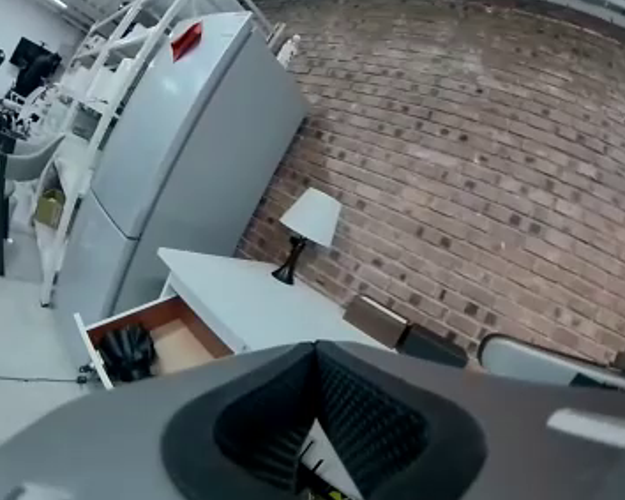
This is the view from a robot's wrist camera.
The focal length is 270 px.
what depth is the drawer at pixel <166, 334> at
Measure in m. About 0.728 meters
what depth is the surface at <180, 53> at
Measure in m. About 0.767 meters
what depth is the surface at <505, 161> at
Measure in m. About 0.841 meters
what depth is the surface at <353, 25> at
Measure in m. About 1.219 meters
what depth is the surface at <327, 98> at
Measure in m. About 1.218 meters
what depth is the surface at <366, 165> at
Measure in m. About 1.086 meters
